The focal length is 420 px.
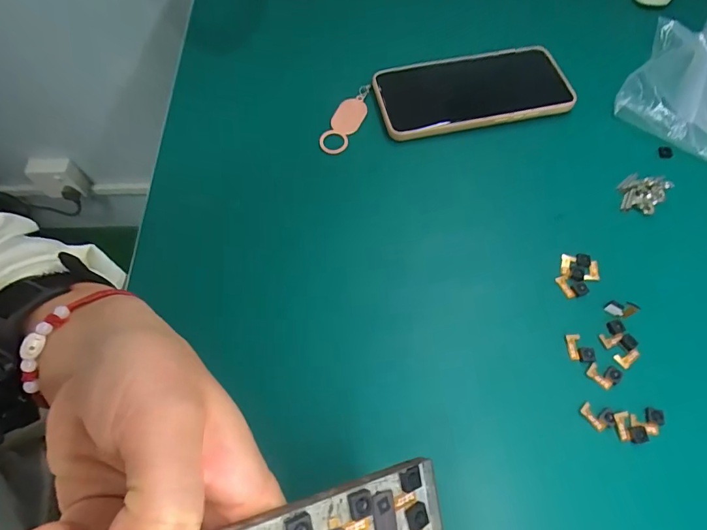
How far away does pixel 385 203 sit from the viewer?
1.321 feet

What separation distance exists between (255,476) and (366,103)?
30.9 cm

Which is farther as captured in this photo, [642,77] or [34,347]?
[642,77]

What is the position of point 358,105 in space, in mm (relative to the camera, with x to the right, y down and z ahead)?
(4, -137, 362)

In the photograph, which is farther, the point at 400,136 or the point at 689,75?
the point at 689,75

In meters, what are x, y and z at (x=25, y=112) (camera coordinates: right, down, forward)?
(-0.675, -0.314, 0.872)

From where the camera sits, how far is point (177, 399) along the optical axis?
126 millimetres

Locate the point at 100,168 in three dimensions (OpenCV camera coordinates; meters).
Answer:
(-0.553, -0.213, 0.928)

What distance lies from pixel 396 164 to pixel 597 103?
0.18 metres

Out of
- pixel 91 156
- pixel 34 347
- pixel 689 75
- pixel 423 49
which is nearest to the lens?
pixel 34 347

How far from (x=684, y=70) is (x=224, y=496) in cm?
49.6

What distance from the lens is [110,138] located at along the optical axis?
2.814 feet

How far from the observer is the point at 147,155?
863 mm

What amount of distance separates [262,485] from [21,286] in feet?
0.56

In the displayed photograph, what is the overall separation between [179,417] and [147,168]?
0.89 metres

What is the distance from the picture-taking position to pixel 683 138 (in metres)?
0.34

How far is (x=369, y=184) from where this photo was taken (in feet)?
1.23

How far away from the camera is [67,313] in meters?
0.19

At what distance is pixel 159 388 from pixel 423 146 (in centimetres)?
28.6

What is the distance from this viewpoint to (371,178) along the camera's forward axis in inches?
14.62

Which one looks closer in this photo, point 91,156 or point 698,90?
point 698,90

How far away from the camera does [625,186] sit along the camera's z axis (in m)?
0.33

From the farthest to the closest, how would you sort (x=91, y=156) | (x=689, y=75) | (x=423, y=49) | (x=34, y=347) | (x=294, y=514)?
(x=91, y=156), (x=689, y=75), (x=423, y=49), (x=34, y=347), (x=294, y=514)
